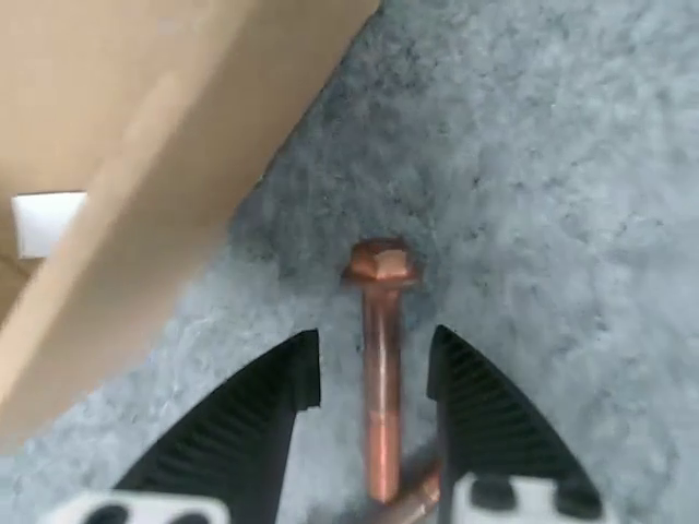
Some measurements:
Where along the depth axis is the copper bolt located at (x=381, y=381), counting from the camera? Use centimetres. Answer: It's about 13.3 centimetres away.
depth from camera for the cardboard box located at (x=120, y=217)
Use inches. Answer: I'd estimate 2.9 inches.
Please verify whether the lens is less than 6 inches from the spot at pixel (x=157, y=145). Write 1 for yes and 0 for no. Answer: 1
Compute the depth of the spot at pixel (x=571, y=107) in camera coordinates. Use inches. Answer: It's about 5.0 inches away.
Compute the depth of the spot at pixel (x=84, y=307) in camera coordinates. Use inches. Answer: Around 3.4 inches.
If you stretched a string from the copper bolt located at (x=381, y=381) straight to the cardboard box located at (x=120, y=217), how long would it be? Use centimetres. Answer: About 8.3 centimetres, straight-line.
